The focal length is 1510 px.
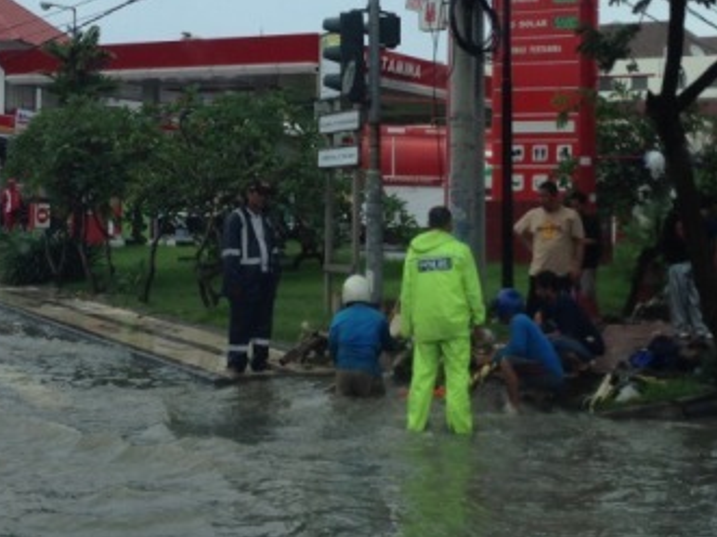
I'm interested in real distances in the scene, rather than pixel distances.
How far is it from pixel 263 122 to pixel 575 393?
8.57 meters

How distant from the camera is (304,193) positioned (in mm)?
20577

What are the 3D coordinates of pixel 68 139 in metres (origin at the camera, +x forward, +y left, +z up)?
(22.88, 4.41, 1.96)

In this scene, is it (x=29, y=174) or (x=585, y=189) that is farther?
(x=29, y=174)

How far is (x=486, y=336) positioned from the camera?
12.1 meters

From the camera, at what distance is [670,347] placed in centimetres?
1347

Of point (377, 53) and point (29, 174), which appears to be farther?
point (29, 174)

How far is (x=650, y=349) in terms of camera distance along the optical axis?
1358cm

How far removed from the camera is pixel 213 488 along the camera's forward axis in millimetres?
8811

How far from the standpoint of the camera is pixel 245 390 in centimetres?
1346

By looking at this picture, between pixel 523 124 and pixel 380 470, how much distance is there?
11546 millimetres

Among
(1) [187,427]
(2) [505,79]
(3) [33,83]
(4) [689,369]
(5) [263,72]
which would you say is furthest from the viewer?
(3) [33,83]

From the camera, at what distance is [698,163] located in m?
20.0

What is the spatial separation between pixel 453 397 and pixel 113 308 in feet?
39.4

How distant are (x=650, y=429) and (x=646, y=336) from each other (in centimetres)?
609

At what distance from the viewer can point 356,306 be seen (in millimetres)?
12436

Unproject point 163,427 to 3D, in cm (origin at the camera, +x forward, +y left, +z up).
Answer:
(1121, 143, -116)

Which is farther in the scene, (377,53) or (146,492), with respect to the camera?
(377,53)

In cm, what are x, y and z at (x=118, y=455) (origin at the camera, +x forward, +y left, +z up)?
(982, 155, -120)

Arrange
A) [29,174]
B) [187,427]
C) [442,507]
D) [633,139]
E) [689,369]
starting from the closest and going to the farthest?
[442,507], [187,427], [689,369], [633,139], [29,174]

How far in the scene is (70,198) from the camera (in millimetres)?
23773

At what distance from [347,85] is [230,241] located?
1.91 meters

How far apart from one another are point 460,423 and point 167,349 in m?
6.50
